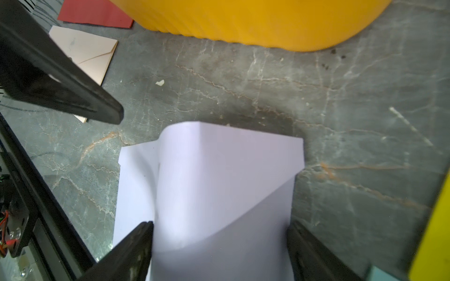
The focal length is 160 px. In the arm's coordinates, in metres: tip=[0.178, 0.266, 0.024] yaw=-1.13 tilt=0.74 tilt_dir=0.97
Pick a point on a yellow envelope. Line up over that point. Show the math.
Yellow envelope: pixel (89, 49)
Going straight down, the gripper lands at: (233, 219)
Gap right in the image ≈ -0.219 m
Gap up in the image ≈ 0.190 m
Image right, in the arm's axes = (cos(yaw), sin(yaw)) = (cos(-1.13), sin(-1.13)) = (0.427, -0.904)
Image up, in the arm's axes = (-sin(yaw), cos(yaw)) = (0.904, 0.427)
Move = gap right × image right + gap up × image up = -0.219 × (0.427, -0.904) + 0.190 × (0.904, 0.427) = (0.078, 0.279) m
Goal = tip + move = (0.178, 0.266) + (0.078, 0.279) = (0.256, 0.545) m
Distance to move = √(0.078² + 0.279²) = 0.290 m
Lined up to begin with (within 0.02 m)? 0.290 ≥ 0.02, so no
